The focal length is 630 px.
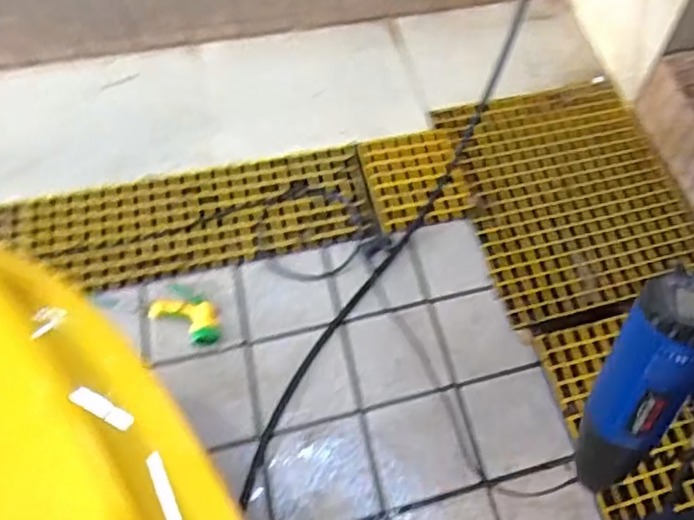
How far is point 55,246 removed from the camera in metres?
1.685

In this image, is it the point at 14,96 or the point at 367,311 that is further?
the point at 14,96

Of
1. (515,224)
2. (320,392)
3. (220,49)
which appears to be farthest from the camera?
(220,49)

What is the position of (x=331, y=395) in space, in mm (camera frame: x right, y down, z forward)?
(-28, 292, 1418)

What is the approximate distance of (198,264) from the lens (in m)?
1.626

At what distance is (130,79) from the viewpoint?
6.445ft

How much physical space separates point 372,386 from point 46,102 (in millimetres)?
1316

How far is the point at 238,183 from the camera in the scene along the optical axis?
174.1cm

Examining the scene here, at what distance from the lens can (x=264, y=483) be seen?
4.410 ft

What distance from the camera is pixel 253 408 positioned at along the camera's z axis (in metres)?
1.409

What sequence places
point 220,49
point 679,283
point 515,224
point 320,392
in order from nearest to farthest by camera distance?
1. point 679,283
2. point 320,392
3. point 515,224
4. point 220,49

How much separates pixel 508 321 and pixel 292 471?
22.54 inches

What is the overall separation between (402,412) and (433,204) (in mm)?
548

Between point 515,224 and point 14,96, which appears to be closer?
point 515,224

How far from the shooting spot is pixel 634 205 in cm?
158.6

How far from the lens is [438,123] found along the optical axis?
67.90 inches

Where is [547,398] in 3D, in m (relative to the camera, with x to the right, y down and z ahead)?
(0.444, 0.306, 1.376)

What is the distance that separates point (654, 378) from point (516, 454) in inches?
35.87

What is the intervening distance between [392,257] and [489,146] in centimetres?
43.1

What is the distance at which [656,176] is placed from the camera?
5.294ft

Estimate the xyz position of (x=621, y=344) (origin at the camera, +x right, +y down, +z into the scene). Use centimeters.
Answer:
(22.4, 6.9, 49.7)

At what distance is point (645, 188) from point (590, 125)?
0.781 feet

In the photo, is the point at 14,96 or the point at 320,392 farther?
the point at 14,96
